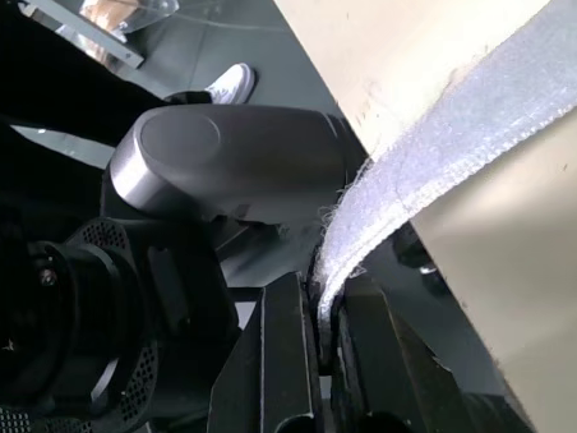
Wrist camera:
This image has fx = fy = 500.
Prompt: does the camera sit more than 0.1 metres from the point at (346, 377)
Response: no

Prompt: Range to the point at (197, 190)? Tell me briefly.
Response: 0.314 metres.

Prompt: Would you say the point at (139, 271) sits under 0.09 metres away from the camera?
Response: no

Prompt: The point at (469, 142) vs the point at (235, 83), which is nearer the lens? Tell me briefly.
Response: The point at (469, 142), it seems.

Prompt: How far apart, point to point, are the point at (280, 318) and the point at (135, 273)? Answer in a sentence.
Response: It's about 0.139 metres.

